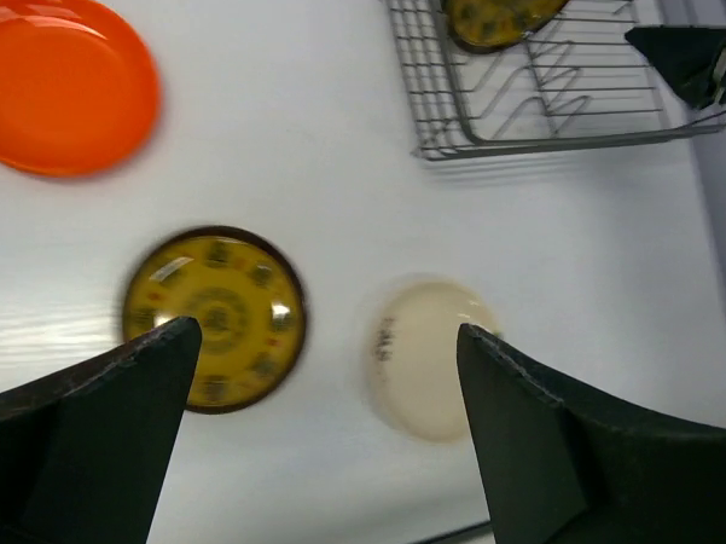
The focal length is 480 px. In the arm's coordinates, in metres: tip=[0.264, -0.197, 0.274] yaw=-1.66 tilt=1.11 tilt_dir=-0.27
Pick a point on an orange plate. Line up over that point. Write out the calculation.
Orange plate: at (58, 80)
Where the gripper would land: (230, 357)
Offset right in the image ≈ -0.147 m
Offset up in the image ≈ 0.215 m
Image right, in the arm's axes = (cos(yaw), sin(yaw)) = (cos(-1.66), sin(-1.66)) = (-0.089, -0.996)
Image up, in the arm's axes = (-sin(yaw), cos(yaw)) = (0.996, -0.089)
Move = offset right × image right + offset up × image up = -0.147 × (-0.089, -0.996) + 0.215 × (0.996, -0.089) = (0.227, 0.127) m
New position = tip + move = (0.264, -0.197) + (0.227, 0.127) = (0.491, -0.070) m
Length of the move = √(0.227² + 0.127²) = 0.260 m
Lined up already (within 0.02 m)? 0.260 ≥ 0.02, so no
